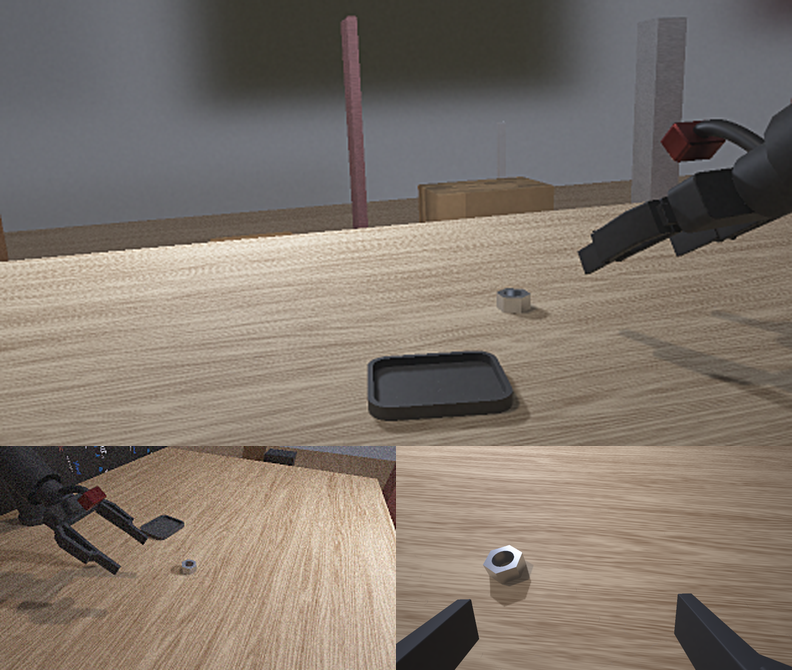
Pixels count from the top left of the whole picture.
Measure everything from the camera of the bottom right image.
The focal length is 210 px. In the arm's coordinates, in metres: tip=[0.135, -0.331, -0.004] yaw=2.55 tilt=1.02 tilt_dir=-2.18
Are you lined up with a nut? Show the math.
Nut: at (502, 558)
Where the gripper would land if lowered straight down: (581, 661)
Offset right in the image ≈ -0.082 m
Offset up in the image ≈ 0.098 m
Image right, in the arm's axes = (cos(yaw), sin(yaw)) = (cos(2.55), sin(2.55)) = (-0.830, 0.558)
Image up, in the arm's axes = (-sin(yaw), cos(yaw)) = (-0.558, -0.830)
Move = offset right × image right + offset up × image up = -0.082 × (-0.830, 0.558) + 0.098 × (-0.558, -0.830) = (0.013, -0.127) m
Goal = tip + move = (0.135, -0.331) + (0.013, -0.127) = (0.148, -0.458) m
Distance to move = √(0.013² + (-0.127)²) = 0.128 m
Lined up (within 0.02 m)? 0.128 ≥ 0.02, so no
